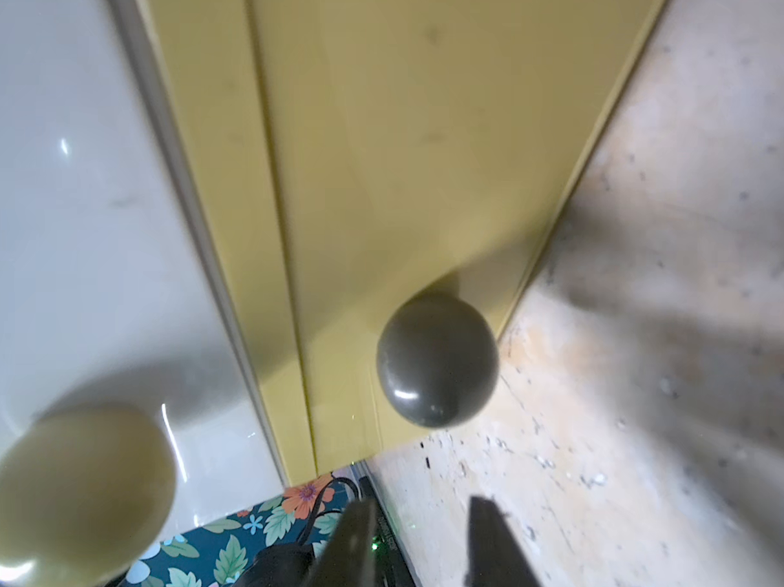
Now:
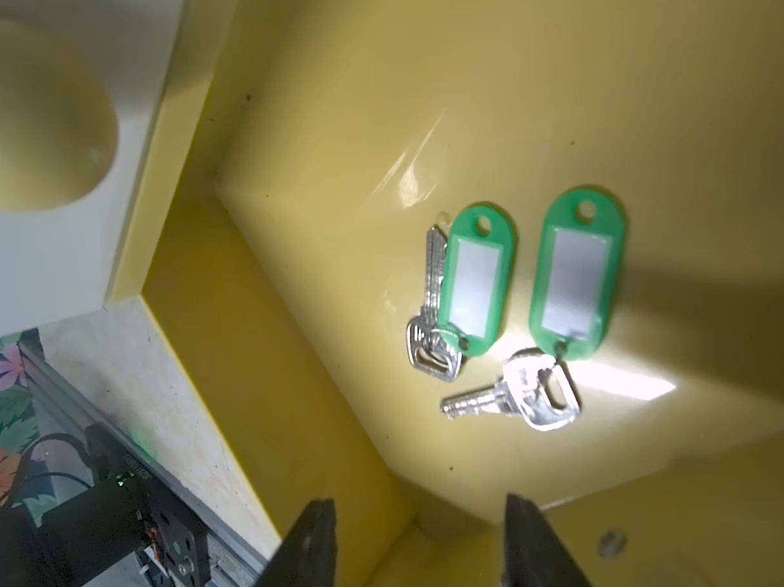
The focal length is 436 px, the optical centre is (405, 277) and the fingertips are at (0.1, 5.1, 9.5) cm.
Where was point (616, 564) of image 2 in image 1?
out of view
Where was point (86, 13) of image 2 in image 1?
[142, 375]
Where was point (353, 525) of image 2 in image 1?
out of view
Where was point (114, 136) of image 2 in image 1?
[172, 462]
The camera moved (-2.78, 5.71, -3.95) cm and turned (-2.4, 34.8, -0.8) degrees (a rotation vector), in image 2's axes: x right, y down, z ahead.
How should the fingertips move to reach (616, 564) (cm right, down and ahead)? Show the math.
In image 1: out of view, so can't triangulate
Estimated depth ≈ 10.8 cm
Right of the camera ≈ 5.2 cm
Down from the camera ≈ 6.7 cm
From the fingertips = (right, down, depth) - fingertips = (5.2, 6.7, 10.8) - (0.1, 5.1, 9.5) = (5.1, 1.6, 1.3) cm
Between the fingers? no
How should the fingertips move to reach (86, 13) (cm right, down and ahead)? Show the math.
In image 1: (142, 375)
Lens distortion: small
With the camera's turn undone = (142, 375) rotated by (2.4, -34.8, 0.8) degrees = (-560, 440)
Shift in x = -560 - 86 = -646 px
Pixels from centre = -560 - 405 = -965 px
Depth = (focal length × move right - pixels from centre × move ahead) / shift = (436 × (-2.78) - (-965) × (-3.95)) / (-646) = (-1212.08 - 3811.75) / (-646) = -5023.83 / (-646) = 7.8 cm
Right of the camera ≈ -5.7 cm
Down from the camera ≈ -4.4 cm
From the fingertips = (right, down, depth) - fingertips = (-5.7, -4.4, 7.8) - (0.1, 5.1, 9.5) = (-5.8, -9.5, -1.7) cm
Between the fingers? no
